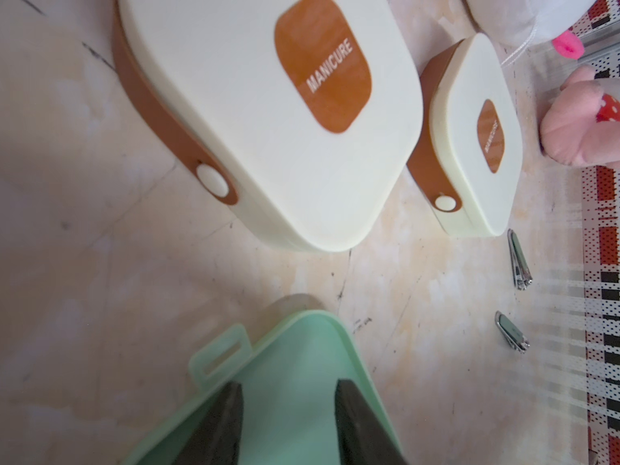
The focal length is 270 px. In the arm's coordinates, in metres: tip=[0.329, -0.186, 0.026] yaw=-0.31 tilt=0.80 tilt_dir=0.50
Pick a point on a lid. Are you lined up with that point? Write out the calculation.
Lid: pixel (293, 358)
Spot straight below the gripper: (270, 385)
Offset right in the picture: about 0.011 m
Offset up in the picture: about 0.008 m
Picture right, in the arm's axes = (cos(yaw), sin(yaw)) = (cos(-0.31), sin(-0.31)) = (0.952, -0.305)
Picture up, in the arm's axes = (-sin(yaw), cos(yaw)) = (0.305, 0.952)
Move = offset right * picture right + offset up * picture up = 0.011 * (0.952, -0.305) + 0.008 * (0.305, 0.952) = (0.013, 0.004) m
Goal = tip + move = (0.329, -0.186) + (0.013, 0.004) = (0.342, -0.182) m
Distance to move = sqrt(0.013^2 + 0.004^2) = 0.014 m
Lined up (within 0.02 m)? 0.014 < 0.02, so yes
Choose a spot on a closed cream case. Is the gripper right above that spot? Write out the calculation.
Closed cream case: pixel (273, 126)
Spot straight below the gripper: (270, 385)
Offset right in the picture: about -0.014 m
Offset up in the picture: about 0.080 m
Picture right, in the arm's axes = (cos(yaw), sin(yaw)) = (cos(-0.31), sin(-0.31)) = (0.952, -0.305)
Picture up, in the arm's axes = (-sin(yaw), cos(yaw)) = (0.305, 0.952)
Move = offset right * picture right + offset up * picture up = -0.014 * (0.952, -0.305) + 0.080 * (0.305, 0.952) = (0.011, 0.080) m
Goal = tip + move = (0.329, -0.186) + (0.011, 0.080) = (0.340, -0.106) m
Distance to move = sqrt(0.011^2 + 0.080^2) = 0.081 m
Lined up (within 0.02 m)? 0.081 >= 0.02, so no
